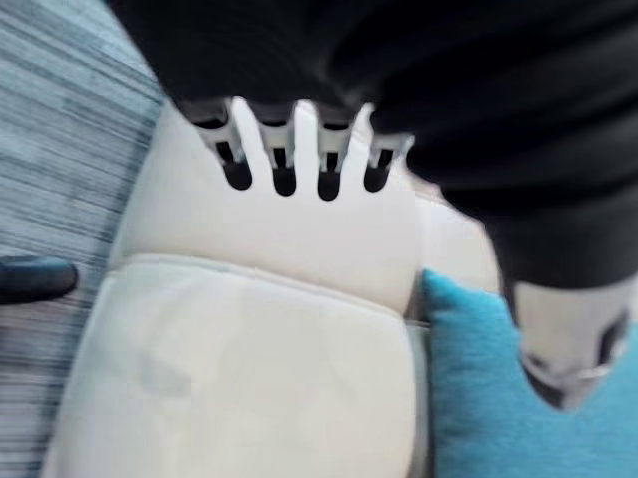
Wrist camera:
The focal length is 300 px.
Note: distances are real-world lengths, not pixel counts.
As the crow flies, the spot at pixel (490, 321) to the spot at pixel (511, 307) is 26.7 cm.
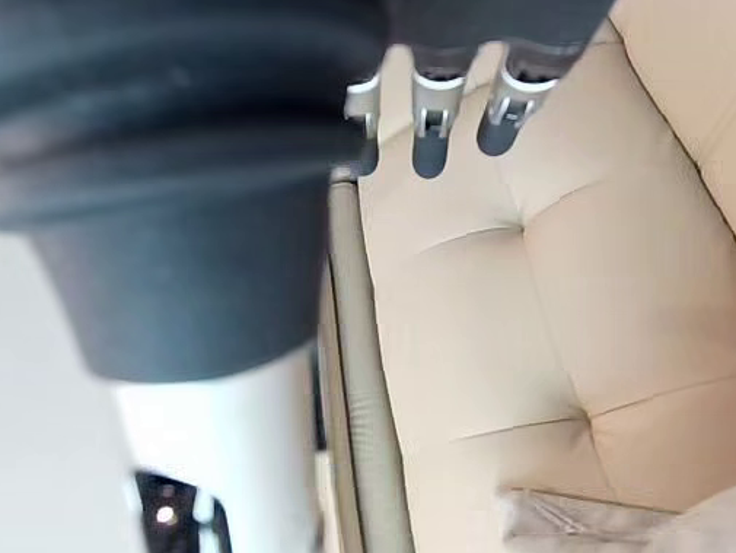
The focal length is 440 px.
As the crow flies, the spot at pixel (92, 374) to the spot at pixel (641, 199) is 48.1 cm.
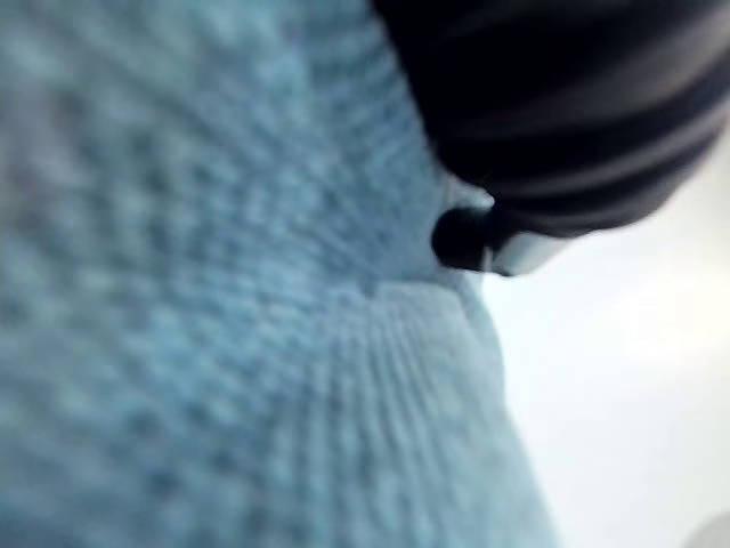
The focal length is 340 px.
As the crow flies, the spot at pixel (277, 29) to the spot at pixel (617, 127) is 4.6 cm.
